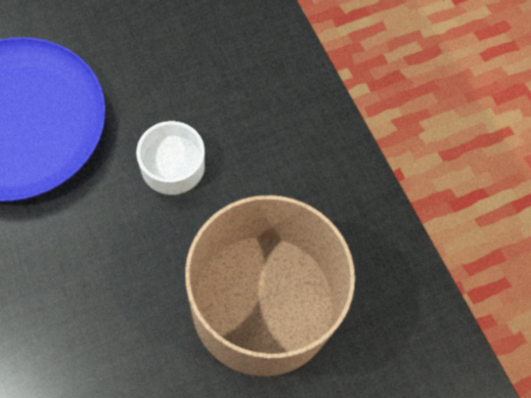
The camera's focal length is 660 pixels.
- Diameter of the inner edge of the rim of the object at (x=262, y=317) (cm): 12.6
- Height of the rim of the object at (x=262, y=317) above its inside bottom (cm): 9.1
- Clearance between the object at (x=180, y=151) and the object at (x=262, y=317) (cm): 6.9
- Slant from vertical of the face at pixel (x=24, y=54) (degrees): 60
